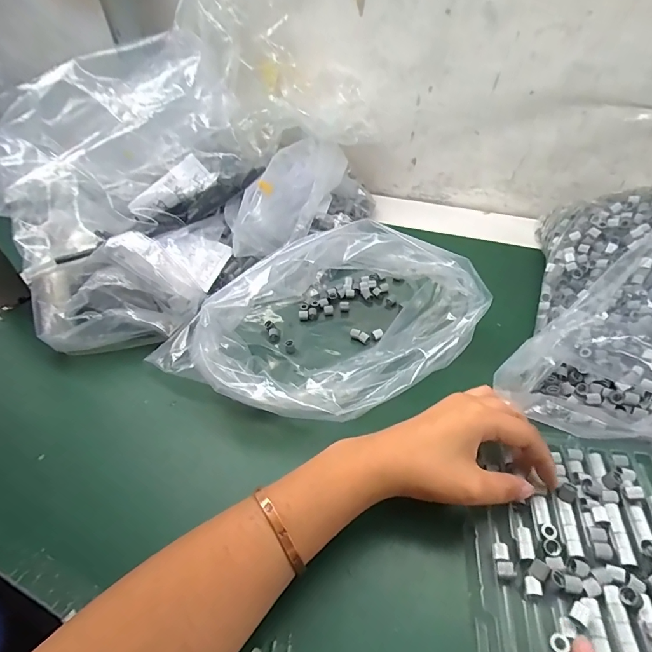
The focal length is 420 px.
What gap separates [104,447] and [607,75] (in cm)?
61.6

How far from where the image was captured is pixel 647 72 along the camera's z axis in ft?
1.356

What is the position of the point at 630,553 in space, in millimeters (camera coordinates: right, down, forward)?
(182, 136, 248)

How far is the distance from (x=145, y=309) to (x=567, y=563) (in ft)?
1.282

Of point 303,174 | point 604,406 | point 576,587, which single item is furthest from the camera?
point 303,174

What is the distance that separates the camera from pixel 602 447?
0.296 m

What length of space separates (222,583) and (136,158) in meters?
0.408

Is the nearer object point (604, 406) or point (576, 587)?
point (576, 587)

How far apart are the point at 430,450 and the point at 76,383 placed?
0.339 meters

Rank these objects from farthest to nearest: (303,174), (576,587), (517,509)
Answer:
(303,174) > (517,509) > (576,587)

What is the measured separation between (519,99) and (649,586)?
1.542 ft

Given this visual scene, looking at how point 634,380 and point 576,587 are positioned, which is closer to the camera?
point 576,587

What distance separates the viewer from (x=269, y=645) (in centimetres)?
23.4

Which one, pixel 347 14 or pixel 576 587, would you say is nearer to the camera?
pixel 576 587

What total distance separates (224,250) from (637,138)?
18.27 inches

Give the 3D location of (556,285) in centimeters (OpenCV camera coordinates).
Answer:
(21.8, -3.9, 39.4)

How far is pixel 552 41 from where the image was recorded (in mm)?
429

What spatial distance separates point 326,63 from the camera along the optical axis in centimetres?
54.9

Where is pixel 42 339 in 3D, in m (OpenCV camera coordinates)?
(-0.264, 0.013, 0.387)

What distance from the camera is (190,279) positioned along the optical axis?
39.5 centimetres

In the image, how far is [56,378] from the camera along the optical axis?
0.400m

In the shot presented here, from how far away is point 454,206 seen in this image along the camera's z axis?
0.581 metres

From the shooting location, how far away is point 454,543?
0.267 metres
